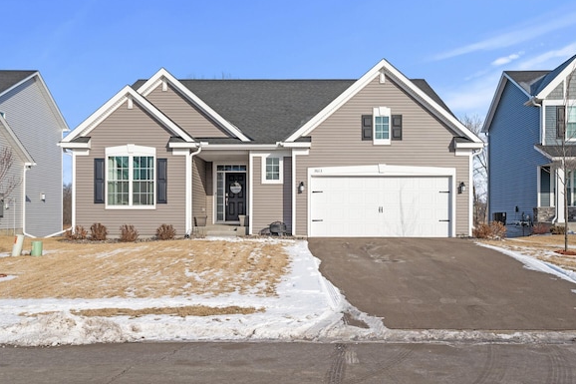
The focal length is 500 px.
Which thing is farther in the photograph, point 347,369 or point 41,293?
point 41,293

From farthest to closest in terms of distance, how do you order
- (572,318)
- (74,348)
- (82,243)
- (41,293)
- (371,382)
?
(82,243)
(41,293)
(572,318)
(74,348)
(371,382)

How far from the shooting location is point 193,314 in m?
7.73

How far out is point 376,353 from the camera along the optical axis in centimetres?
604

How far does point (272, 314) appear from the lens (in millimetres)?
7752

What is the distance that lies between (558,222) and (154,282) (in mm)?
18241

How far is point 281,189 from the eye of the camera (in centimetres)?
1870

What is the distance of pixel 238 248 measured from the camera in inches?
583

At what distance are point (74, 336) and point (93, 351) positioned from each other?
66 centimetres

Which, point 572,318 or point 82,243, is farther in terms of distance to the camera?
point 82,243

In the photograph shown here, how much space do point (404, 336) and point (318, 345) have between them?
126 cm

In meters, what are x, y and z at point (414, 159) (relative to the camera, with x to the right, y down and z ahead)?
(4.62, -1.21, 18.33)

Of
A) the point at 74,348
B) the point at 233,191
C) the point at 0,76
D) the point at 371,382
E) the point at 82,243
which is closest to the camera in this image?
the point at 371,382

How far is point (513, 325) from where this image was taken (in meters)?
7.33

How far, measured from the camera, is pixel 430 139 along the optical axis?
18.4 metres

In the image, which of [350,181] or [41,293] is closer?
[41,293]

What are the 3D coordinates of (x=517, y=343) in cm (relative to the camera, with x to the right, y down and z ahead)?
(301, 199, 654)

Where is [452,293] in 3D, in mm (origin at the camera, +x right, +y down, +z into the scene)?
(3101, 1911, 9383)

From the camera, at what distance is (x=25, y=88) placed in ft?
89.5

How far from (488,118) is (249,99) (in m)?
15.5

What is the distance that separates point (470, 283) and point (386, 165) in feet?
28.2

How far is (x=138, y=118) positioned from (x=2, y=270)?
7878mm

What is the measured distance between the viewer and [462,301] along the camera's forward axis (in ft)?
28.8
